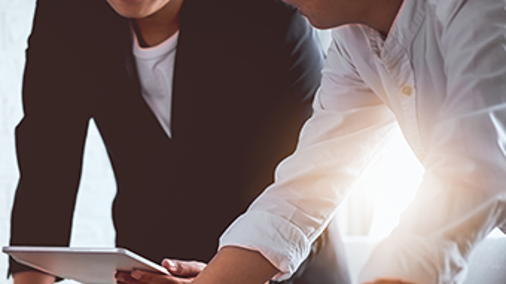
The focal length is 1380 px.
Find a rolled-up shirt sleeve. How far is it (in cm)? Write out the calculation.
Position in the image: (316, 170)
Edge pixels: (265, 256), (363, 84)
Size in pixels = √((363 − 265)² + (256 − 84)²) = 198 px
Real size ≈ 26.7 cm
Distance = focal length × real size / size in pixels = 1380 × 26.7 / 198 = 186.1 cm
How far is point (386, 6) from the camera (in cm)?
171.2
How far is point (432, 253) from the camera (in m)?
1.381
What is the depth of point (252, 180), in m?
2.267
